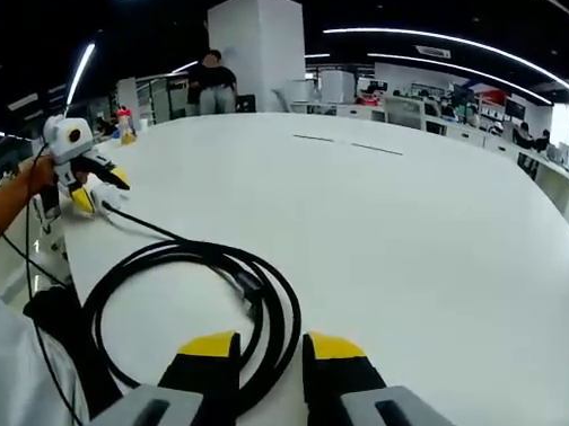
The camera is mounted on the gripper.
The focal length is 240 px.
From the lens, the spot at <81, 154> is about 29.3 cm away.
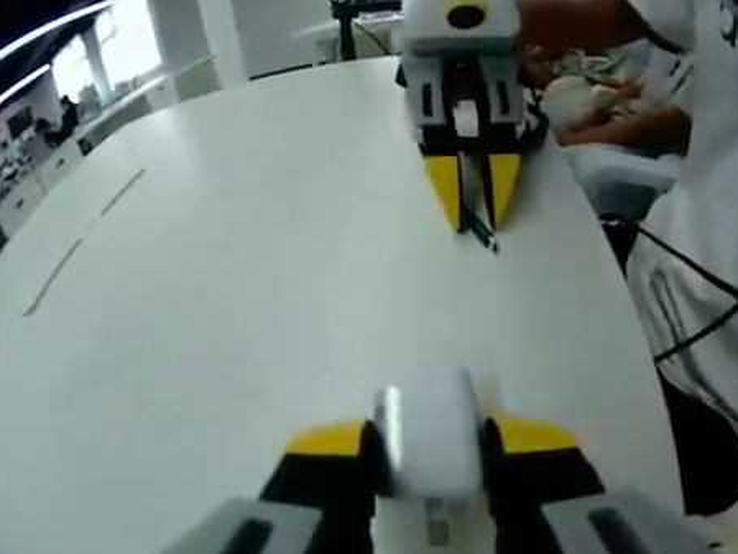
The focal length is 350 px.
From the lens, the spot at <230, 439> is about 14.9 cm away.
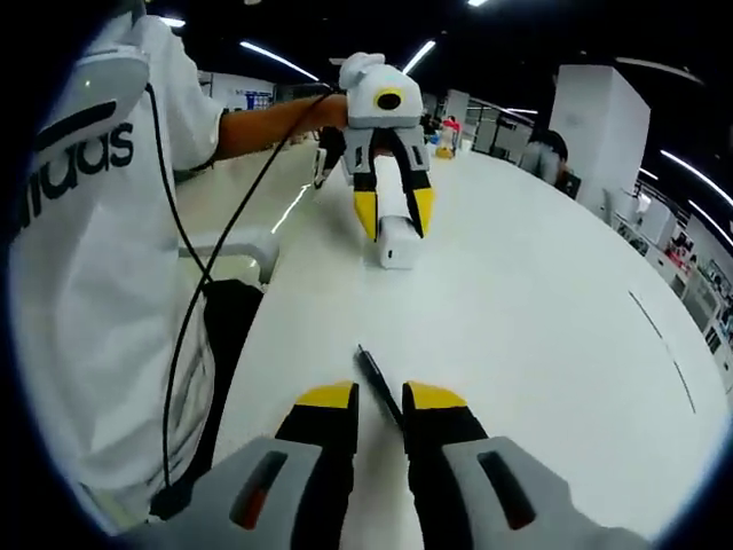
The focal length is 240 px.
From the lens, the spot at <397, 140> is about 23.9 cm away.
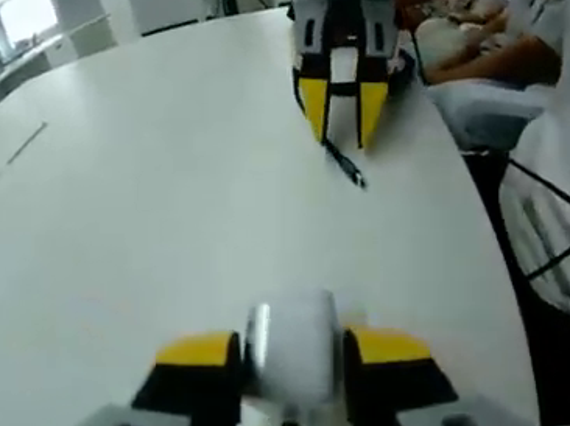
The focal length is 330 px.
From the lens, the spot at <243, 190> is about 23.4 cm away.
